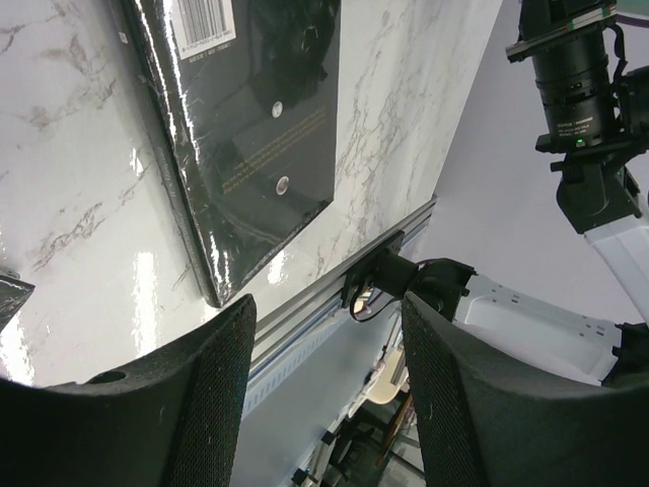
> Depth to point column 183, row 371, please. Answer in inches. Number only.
3.0
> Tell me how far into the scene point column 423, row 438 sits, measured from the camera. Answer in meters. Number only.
0.106
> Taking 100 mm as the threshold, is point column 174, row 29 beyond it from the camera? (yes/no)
yes
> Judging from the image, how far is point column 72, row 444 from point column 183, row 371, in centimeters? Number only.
2.8
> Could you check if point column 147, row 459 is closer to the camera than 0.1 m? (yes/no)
yes
